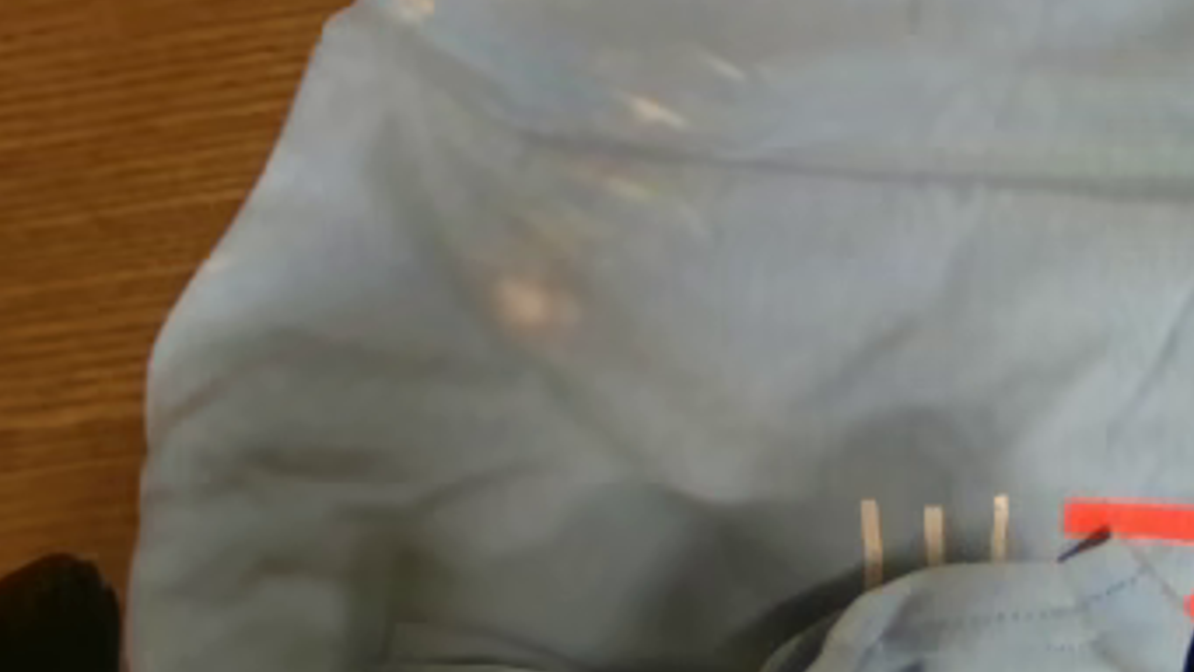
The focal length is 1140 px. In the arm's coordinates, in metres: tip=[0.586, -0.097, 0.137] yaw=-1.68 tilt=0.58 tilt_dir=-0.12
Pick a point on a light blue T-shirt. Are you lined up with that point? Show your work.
Light blue T-shirt: pixel (873, 229)
Spot straight below the gripper: (650, 470)
Error right in the picture ≈ 0.046 m
Error up in the picture ≈ 0.049 m
Picture right, in the arm's axes = (cos(yaw), sin(yaw)) = (cos(-1.68), sin(-1.68)) = (-0.109, -0.994)
Picture up, in the arm's axes = (-sin(yaw), cos(yaw)) = (0.994, -0.109)
Move = error right × picture right + error up × picture up = 0.046 × (-0.109, -0.994) + 0.049 × (0.994, -0.109) = (0.044, -0.051) m
Goal = tip + move = (0.586, -0.097) + (0.044, -0.051) = (0.630, -0.148) m
Length of the move = √(0.044² + (-0.051)²) = 0.067 m
Lined up (within 0.02 m)? 0.067 ≥ 0.02, so no
